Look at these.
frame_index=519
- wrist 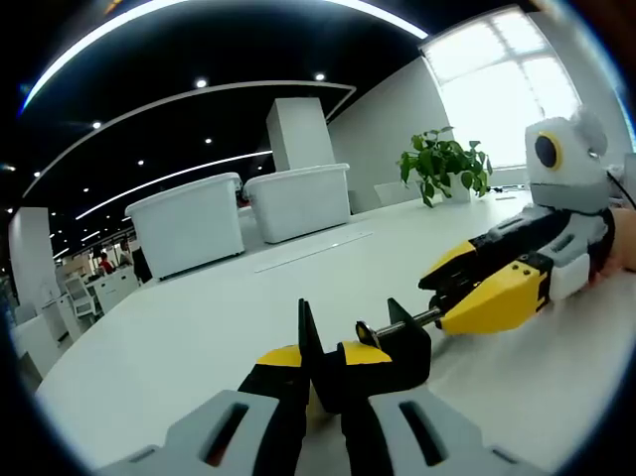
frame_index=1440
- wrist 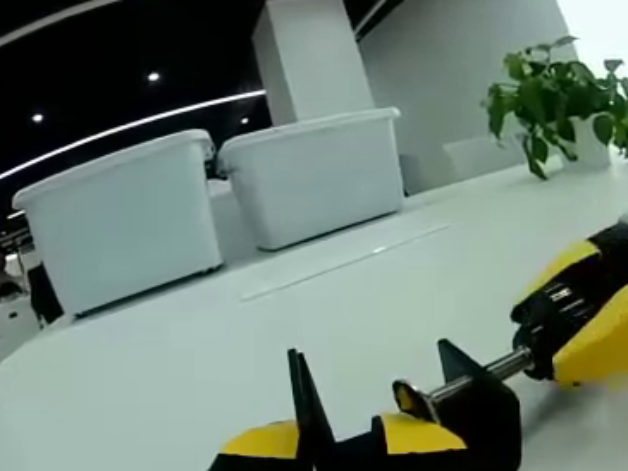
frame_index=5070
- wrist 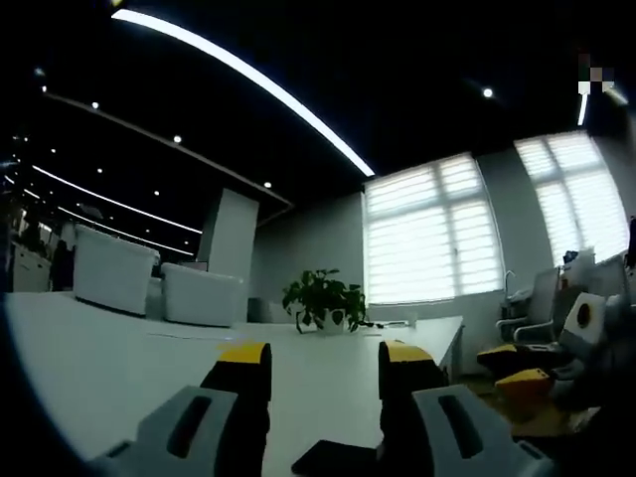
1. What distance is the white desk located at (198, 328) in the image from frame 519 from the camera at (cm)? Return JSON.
{"value_cm": 21.0}
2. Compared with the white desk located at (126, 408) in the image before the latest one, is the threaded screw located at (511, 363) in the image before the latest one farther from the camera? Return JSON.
{"value": false}
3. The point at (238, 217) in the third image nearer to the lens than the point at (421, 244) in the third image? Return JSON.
{"value": false}
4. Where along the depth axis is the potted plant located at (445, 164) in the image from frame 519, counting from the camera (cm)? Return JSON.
{"value_cm": 64.9}
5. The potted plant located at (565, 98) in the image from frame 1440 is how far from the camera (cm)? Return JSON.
{"value_cm": 60.5}
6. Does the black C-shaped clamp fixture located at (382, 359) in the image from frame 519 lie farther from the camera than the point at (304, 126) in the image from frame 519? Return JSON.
{"value": false}
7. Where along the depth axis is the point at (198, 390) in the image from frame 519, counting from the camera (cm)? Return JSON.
{"value_cm": 10.5}
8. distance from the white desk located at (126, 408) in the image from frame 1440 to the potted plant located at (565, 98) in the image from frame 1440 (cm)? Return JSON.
{"value_cm": 88.6}
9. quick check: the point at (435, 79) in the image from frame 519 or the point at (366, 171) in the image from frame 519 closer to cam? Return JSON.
{"value": "point at (435, 79) in the image from frame 519"}
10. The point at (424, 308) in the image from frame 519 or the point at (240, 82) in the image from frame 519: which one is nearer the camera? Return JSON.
{"value": "point at (424, 308) in the image from frame 519"}
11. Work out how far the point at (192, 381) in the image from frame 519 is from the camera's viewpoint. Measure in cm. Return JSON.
{"value_cm": 11.5}
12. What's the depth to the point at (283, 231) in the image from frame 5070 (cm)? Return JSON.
{"value_cm": 410.0}
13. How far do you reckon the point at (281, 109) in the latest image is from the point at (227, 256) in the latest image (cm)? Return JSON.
{"value_cm": 224.7}
